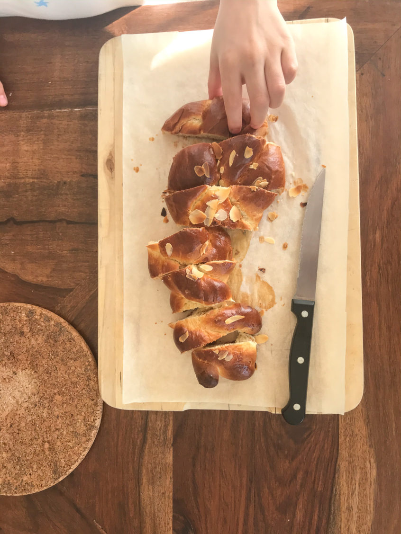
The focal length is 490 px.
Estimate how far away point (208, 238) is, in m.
0.415
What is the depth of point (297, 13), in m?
0.442
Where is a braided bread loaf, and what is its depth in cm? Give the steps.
Pixel: (207, 244)
Edge pixels: (207, 385), (220, 97)
Size in the image = sqrt((220 - 207)^2 + (385 - 97)^2) = 288 px
Actual size: about 24.6 cm
Distance = focal length * actual size / size in the image = 490 * 24.6 / 288 = 41.9 cm
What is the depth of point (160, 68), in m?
0.446
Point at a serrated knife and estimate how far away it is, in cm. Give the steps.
Pixel: (305, 303)
Edge pixels: (292, 422), (324, 169)
Size in the image = sqrt((324 - 292)^2 + (422 - 169)^2) = 255 px
Actual size: about 22.4 cm
Distance = focal length * actual size / size in the image = 490 * 22.4 / 255 = 43.0 cm
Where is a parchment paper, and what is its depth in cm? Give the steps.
Pixel: (304, 159)
Edge pixels: (210, 31), (237, 402)
Size in the image = sqrt((237 - 210)^2 + (402 - 31)^2) = 372 px
Actual size: about 33.5 cm
Distance = focal length * actual size / size in the image = 490 * 33.5 / 372 = 44.1 cm
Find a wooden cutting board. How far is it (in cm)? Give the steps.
Pixel: (116, 243)
Edge pixels: (100, 50), (346, 408)
Size in the image = sqrt((346 - 100)^2 + (408 - 50)^2) = 434 px
Actual size: about 39.9 cm
Distance = focal length * actual size / size in the image = 490 * 39.9 / 434 = 45.0 cm
